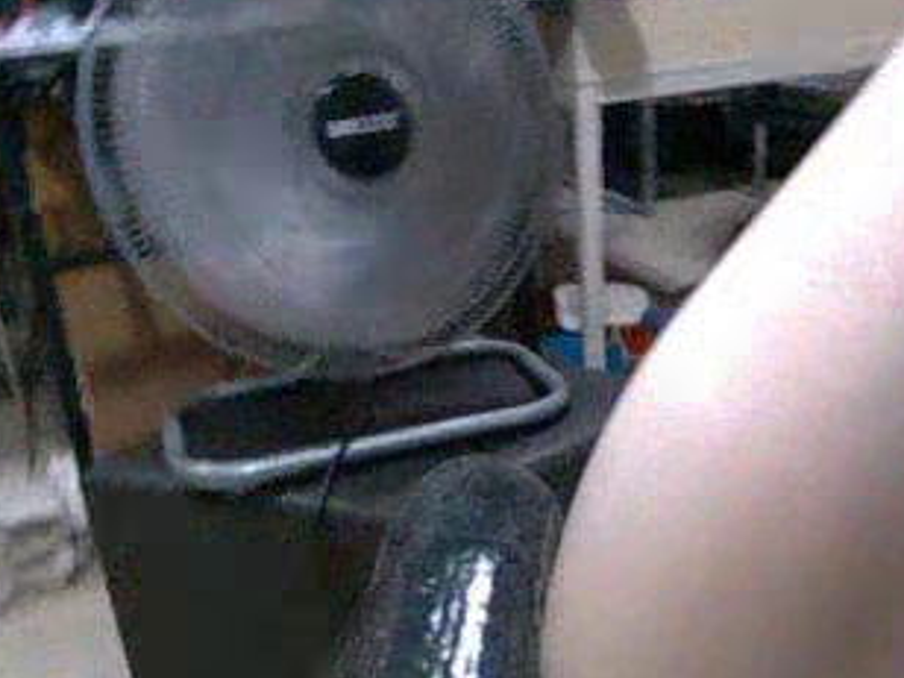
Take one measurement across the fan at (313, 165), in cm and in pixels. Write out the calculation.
Real span ≈ 39.4 cm
Edge pixels: (102, 212), (547, 115)
Span in pixels = √((547 − 102)² + (212 − 115)²) = 455 px
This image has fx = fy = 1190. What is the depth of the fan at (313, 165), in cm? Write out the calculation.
Distance = focal length × real span / span in pixels = 1190 × 39.4 / 455 = 103.0 cm
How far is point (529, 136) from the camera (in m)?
1.082
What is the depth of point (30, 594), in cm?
139.9
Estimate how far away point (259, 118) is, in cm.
97.1
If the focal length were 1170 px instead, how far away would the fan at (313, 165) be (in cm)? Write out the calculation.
Distance = focal length × real span / span in pixels = 1170 × 39.4 / 455 = 101.3 cm
